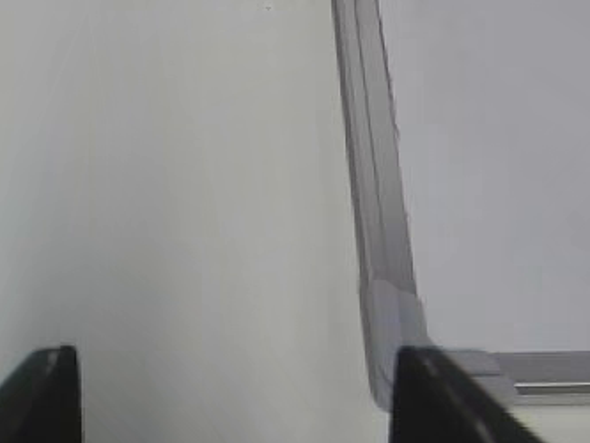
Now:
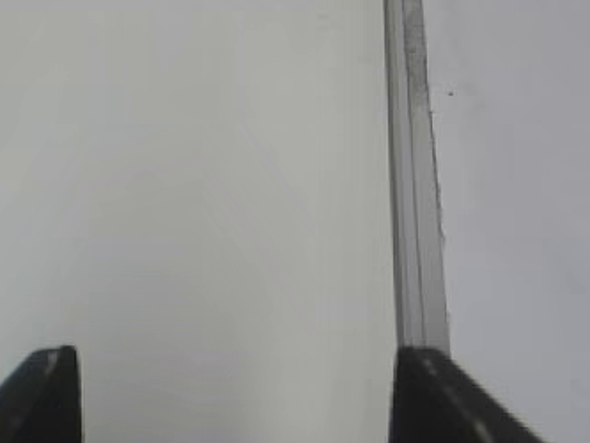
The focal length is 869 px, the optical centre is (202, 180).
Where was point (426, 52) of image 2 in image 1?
out of view
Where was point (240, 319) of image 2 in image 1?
[191, 243]
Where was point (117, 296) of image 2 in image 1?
[60, 231]
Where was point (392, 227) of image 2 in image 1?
[343, 126]
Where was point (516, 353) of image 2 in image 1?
[478, 248]
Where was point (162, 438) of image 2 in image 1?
[121, 377]
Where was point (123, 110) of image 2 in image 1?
[45, 23]
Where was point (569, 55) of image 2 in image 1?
out of view
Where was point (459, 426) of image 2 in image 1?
on the gripper
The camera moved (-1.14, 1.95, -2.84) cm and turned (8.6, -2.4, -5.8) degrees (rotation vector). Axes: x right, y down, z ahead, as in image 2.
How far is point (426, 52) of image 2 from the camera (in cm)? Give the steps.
Match in image 1: out of view, so can't triangulate
Depth by eye ≈ 48.4 cm
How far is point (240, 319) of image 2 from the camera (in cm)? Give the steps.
Match in image 1: (191, 243)
Lens distortion: small
Corrected for the turn = (191, 243) rotated by (-8.6, 2.4, 5.8) degrees = (214, 377)
Shift in y = 377 − 319 = 58 px
Pixels from centre = 377 − 180 = 197 px
Depth = (focal length × move down − pixels from centre × move ahead) ÷ shift = (869 × 1.95 − 197 × (-2.84)) ÷ 58 = (1694.55 − (-559.48)) ÷ 58 = 2254.03 ÷ 58 = 38.9 cm
